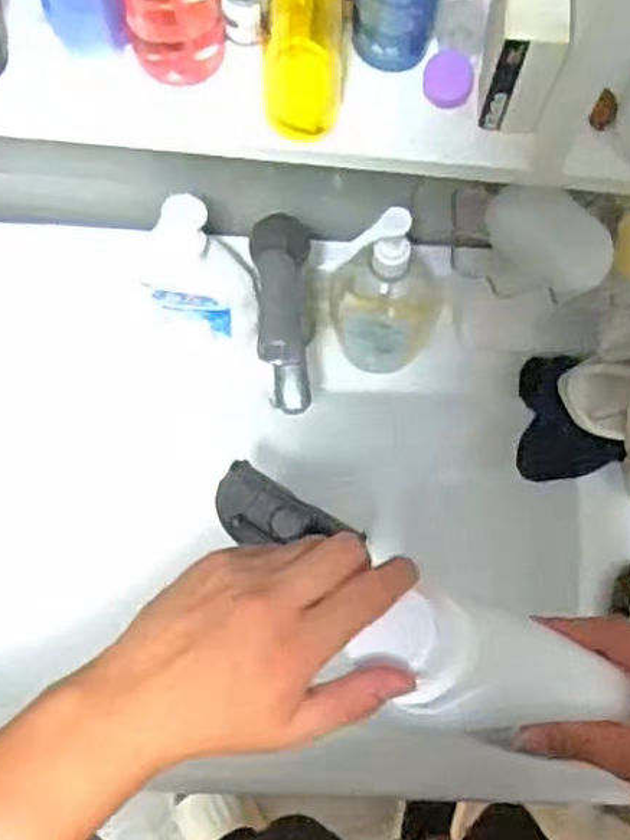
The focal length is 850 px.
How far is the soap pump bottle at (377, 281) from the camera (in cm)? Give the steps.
Opposite edges: (391, 208), (390, 374)
Real size ≈ 13.5 cm
Apparent size = sqrt((391 - 390)^2 + (374 - 208)^2) = 166 px
Distance from the camera = focal length * real size / apparent size = 850 * 13.5 / 166 = 69.1 cm
